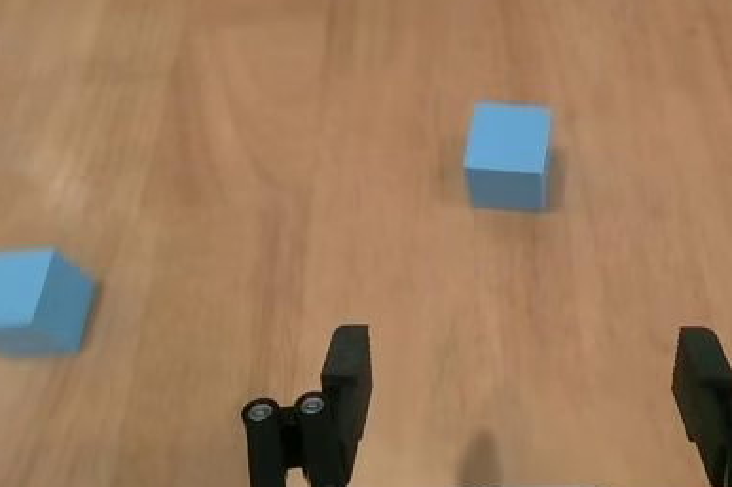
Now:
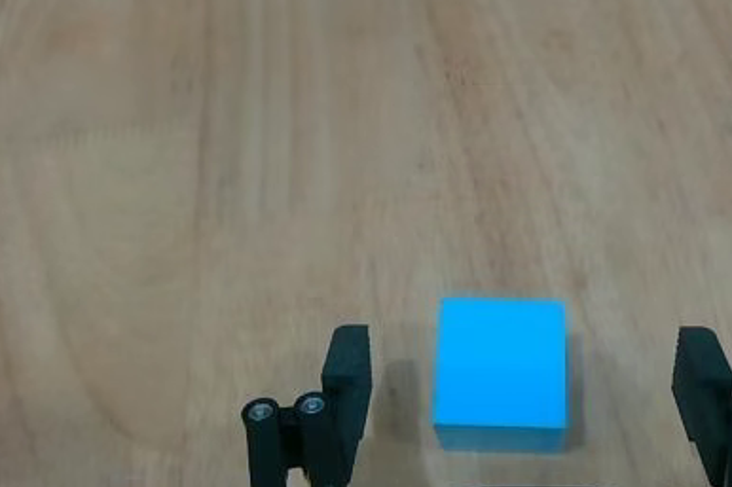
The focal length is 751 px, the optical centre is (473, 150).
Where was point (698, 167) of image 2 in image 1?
[665, 54]
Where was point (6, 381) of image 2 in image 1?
[204, 156]
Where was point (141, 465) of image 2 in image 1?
[285, 204]
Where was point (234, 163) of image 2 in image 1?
[350, 40]
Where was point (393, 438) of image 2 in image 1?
[441, 199]
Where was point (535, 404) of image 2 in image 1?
[525, 160]
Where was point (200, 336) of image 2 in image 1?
[323, 137]
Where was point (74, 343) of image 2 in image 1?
[246, 138]
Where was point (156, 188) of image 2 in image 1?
[299, 52]
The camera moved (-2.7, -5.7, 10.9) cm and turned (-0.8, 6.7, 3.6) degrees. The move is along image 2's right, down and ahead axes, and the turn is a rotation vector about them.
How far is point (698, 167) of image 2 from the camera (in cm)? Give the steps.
In image 1: (665, 54)
Lens distortion: small
Without the rotation = (665, 54) rotated by (0.8, -6.7, -3.6) degrees = (568, 37)
Parallax in x = 568 - 698 = -130 px
Pixels from centre = 568 - 473 = 95 px
Depth = (focal length · move right - pixels from centre · move ahead) / parallax = (751 · (-2.7) - 95 · 10.9) / (-130) = (-2027.7 - 1035.5) / (-130) = -3063.2 / (-130) = 23.6 cm
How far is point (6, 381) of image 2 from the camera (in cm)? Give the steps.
In image 1: (204, 156)
Lens distortion: small
Without the rotation = (204, 156) rotated by (0.8, -6.7, -3.6) degrees = (101, 166)
Parallax in y = 166 - 381 = -215 px
Pixels from centre = 166 - 150 = 16 px
Depth = (focal length · move down - pixels from centre · move ahead) / parallax = (751 · (-5.7) - 16 · 10.9) / (-215) = (-4280.7 - 174.4) / (-215) = -4455.1 / (-215) = 20.7 cm
